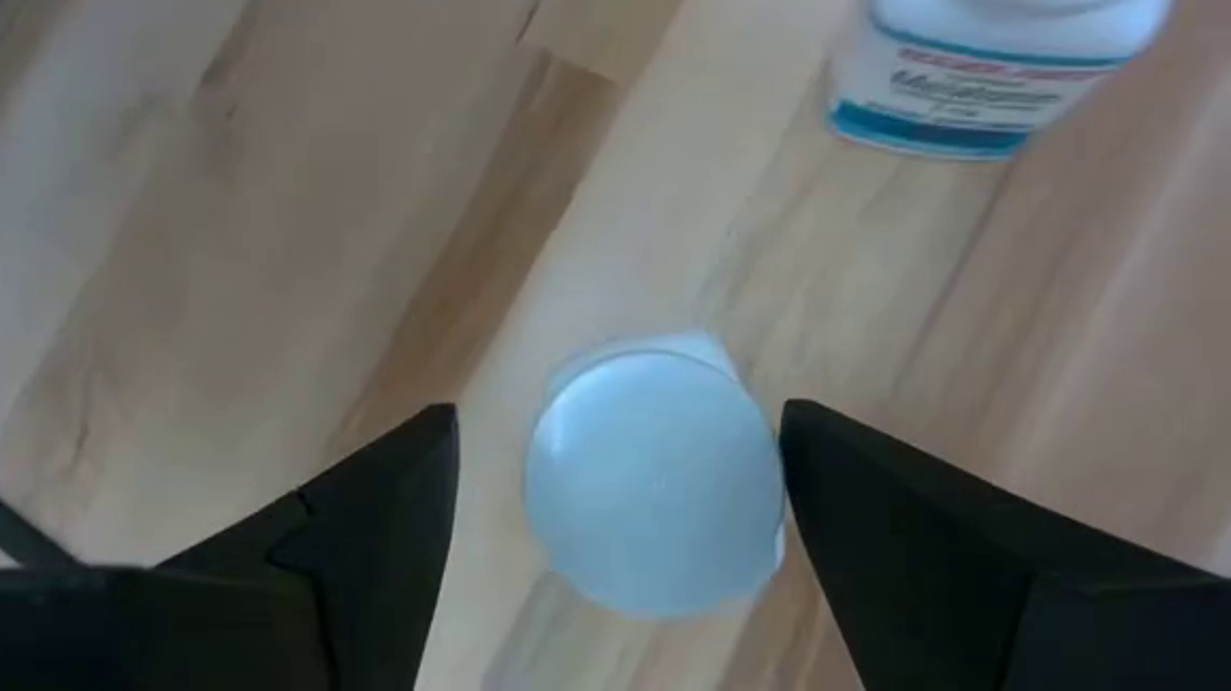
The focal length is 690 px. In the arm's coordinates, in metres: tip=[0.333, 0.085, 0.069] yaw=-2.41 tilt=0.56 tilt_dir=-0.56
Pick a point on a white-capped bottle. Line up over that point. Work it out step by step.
White-capped bottle: at (653, 483)
Spot straight below the gripper: (618, 435)
Offset right in the picture: about 0.005 m
Offset up in the picture: about -0.008 m
Picture right, in the arm's axes = (cos(yaw), sin(yaw)) = (cos(-2.41), sin(-2.41)) = (-0.744, -0.668)
Picture up, in the arm's axes = (-sin(yaw), cos(yaw)) = (0.668, -0.744)
Move = offset right * picture right + offset up * picture up = 0.005 * (-0.744, -0.668) + (-0.008) * (0.668, -0.744) = (-0.009, 0.003) m
Target = tip + move = (0.333, 0.085) + (-0.009, 0.003) = (0.324, 0.088) m
Length of the move = sqrt((-0.009)^2 + 0.003^2) = 0.009 m
Already lined up (within 0.02 m)? 0.009 < 0.02, so yes
